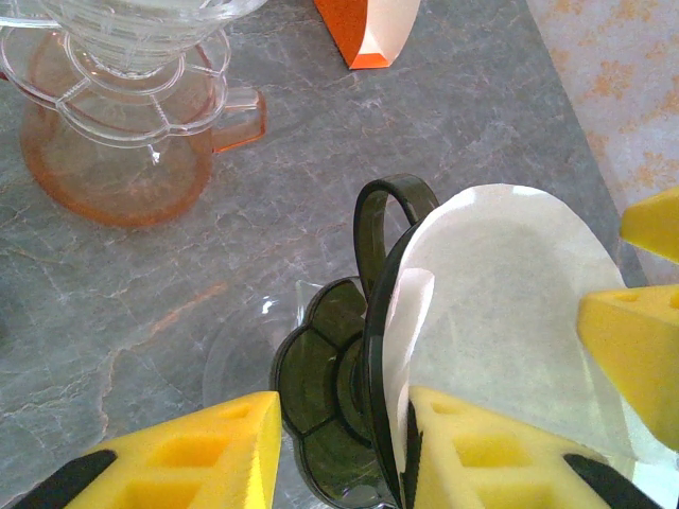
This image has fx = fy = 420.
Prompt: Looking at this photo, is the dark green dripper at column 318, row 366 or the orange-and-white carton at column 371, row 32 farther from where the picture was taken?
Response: The orange-and-white carton

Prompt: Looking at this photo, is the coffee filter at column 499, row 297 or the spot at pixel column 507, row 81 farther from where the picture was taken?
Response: The spot at pixel column 507, row 81

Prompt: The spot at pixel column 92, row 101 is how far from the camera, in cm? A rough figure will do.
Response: About 18 cm

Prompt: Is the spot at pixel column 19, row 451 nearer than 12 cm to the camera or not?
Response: No

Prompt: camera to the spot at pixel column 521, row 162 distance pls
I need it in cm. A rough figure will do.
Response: About 48 cm

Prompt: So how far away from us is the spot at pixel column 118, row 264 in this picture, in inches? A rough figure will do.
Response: About 10 in

